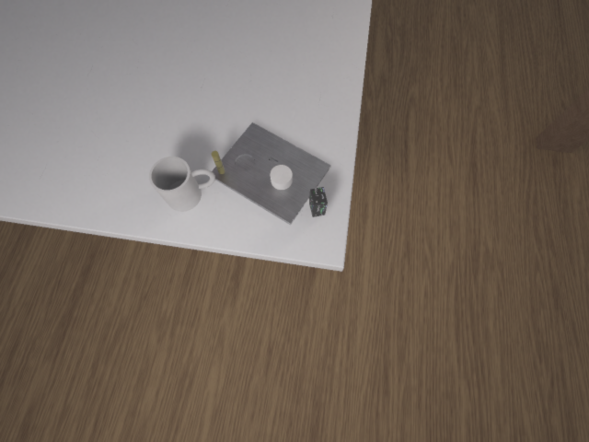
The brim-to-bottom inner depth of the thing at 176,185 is 3 inches.
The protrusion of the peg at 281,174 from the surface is 1 inch.
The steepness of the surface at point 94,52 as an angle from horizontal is 0°.
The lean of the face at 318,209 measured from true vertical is 0°.
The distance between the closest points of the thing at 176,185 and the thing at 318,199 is 7 inches.
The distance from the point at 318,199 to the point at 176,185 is 11 inches.
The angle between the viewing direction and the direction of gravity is 21°.
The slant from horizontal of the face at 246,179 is 0°.
